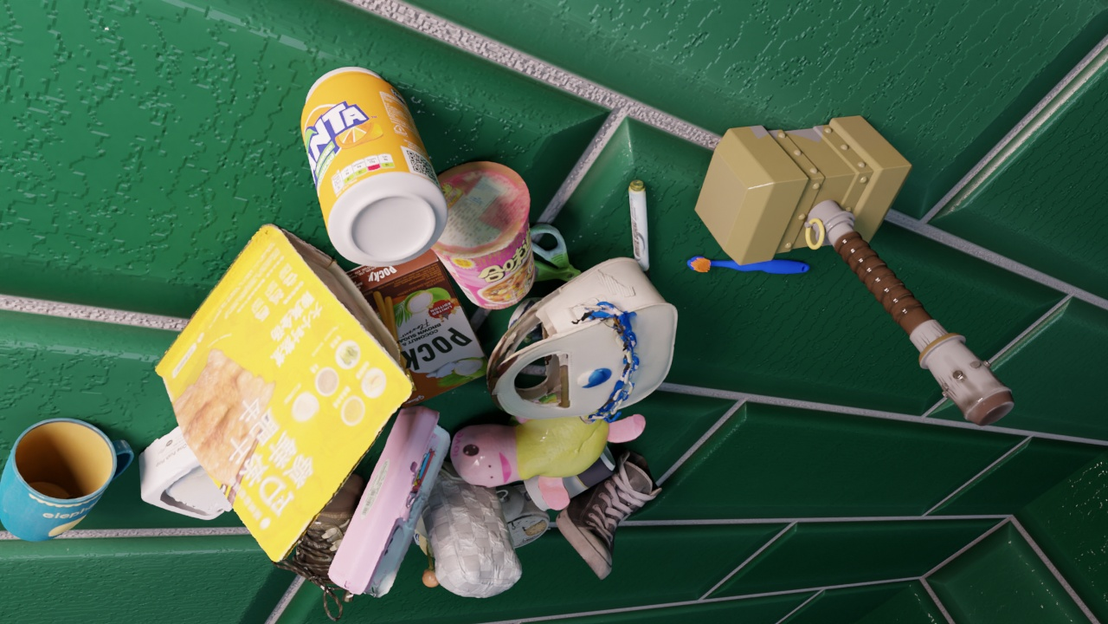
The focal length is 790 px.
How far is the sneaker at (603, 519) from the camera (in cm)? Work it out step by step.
Opposite edges: (647, 465), (569, 544)
Real span across the line of sight ≈ 15.0 cm
Apparent span = √((647 - 569)² + (544 - 465)²) = 111 px
Distance = focal length × real span / apparent span = 790 × 15.0 / 111 = 106.8 cm
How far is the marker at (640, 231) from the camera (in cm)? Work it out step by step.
Opposite edges: (636, 179), (642, 270)
Real span across the line of sight ≈ 9.2 cm
Apparent span = √((642 - 636)² + (270 - 179)²) = 91 px
Distance = focal length × real span / apparent span = 790 × 9.2 / 91 = 79.9 cm
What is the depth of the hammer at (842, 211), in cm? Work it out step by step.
Opposite edges: (700, 191), (1015, 404)
Real span across the line of sight ≈ 34.1 cm
Apparent span = √((1015 - 700)² + (404 - 191)²) = 380 px
Distance = focal length × real span / apparent span = 790 × 34.1 / 380 = 70.9 cm
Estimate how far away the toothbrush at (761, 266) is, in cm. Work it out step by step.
Opposite edges: (687, 264), (809, 267)
Real span across the line of sight ≈ 14.1 cm
Apparent span = √((809 - 687)² + (267 - 264)²) = 122 px
Distance = focal length × real span / apparent span = 790 × 14.1 / 122 = 91.3 cm
